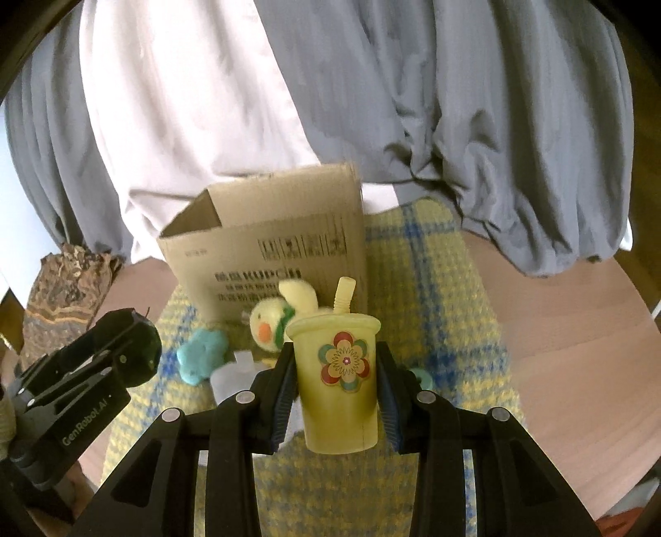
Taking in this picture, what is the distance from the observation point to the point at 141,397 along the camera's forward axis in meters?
0.257

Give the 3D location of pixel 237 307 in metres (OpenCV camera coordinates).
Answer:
(-0.122, 0.030, 0.307)

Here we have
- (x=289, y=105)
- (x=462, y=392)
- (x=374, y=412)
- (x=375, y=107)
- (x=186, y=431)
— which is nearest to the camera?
(x=186, y=431)

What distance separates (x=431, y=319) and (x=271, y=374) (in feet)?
0.822

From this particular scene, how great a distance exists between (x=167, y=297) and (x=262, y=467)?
36.2 centimetres

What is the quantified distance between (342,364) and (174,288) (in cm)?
45.8

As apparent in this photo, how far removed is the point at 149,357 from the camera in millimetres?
138

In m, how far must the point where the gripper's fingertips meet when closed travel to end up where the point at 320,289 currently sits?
0.143

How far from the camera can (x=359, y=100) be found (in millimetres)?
323

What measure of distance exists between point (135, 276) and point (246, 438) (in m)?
0.642

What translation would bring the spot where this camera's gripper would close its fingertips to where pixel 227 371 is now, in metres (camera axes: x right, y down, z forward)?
(-0.093, 0.039, 0.069)

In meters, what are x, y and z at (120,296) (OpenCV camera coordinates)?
(-0.510, 0.029, 0.453)

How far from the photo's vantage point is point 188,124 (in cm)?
35.5

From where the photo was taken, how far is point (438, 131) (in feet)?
1.057

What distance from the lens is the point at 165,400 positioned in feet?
0.836

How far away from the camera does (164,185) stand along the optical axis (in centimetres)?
36.8

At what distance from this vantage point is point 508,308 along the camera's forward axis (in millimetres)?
291

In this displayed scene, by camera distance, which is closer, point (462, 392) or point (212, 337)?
point (462, 392)

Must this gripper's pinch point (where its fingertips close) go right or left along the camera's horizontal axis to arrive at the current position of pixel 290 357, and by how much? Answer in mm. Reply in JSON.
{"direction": "left", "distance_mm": 19}

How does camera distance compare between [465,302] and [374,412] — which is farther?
[465,302]

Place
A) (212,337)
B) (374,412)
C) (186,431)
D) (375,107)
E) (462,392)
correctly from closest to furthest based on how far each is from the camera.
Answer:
(186,431) → (374,412) → (462,392) → (212,337) → (375,107)

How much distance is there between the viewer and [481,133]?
12.95 inches

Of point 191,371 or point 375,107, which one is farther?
point 375,107

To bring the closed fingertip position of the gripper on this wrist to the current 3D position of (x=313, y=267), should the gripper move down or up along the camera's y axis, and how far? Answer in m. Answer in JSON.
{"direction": "up", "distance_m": 0.053}

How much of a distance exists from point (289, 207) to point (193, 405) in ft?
0.983

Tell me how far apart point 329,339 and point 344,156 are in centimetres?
43.7

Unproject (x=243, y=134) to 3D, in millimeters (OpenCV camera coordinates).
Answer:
(-161, -264, 375)
